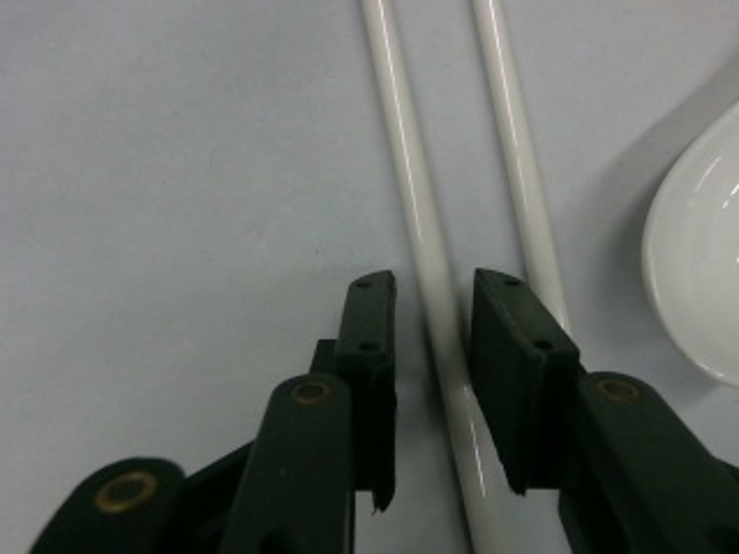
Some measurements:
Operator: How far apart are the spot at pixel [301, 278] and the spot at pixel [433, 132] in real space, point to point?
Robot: 4.3 centimeters.
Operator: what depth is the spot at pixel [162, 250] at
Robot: 11.1 centimeters.
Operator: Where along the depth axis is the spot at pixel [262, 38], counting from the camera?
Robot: 10.8 centimeters.
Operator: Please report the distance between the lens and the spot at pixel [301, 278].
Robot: 11.1 centimeters.
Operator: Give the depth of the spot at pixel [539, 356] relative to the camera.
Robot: 6.9 centimeters.
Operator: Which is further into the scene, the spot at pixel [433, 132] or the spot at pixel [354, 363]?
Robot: The spot at pixel [433, 132].
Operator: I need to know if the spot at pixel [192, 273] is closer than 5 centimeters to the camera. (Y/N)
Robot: N.
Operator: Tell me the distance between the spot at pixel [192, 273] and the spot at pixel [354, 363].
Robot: 5.5 centimeters.
